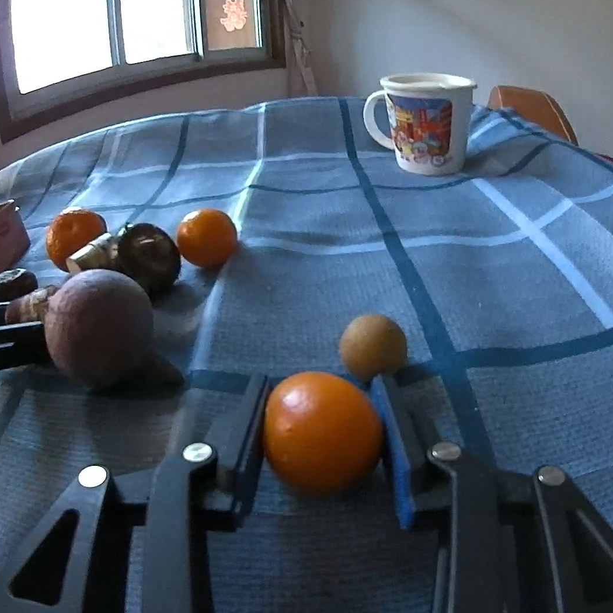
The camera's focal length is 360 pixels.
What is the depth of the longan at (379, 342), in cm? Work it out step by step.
True span ~ 2.6 cm
Opposite edges: (340, 357), (404, 334)
Span in the image = sqrt((404 - 340)**2 + (357 - 334)**2) = 68 px
Depth = focal length * true span / span in the image = 360 * 2.6 / 68 = 13.8 cm
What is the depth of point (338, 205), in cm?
27.5
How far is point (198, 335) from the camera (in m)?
0.157
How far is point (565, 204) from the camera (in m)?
0.203
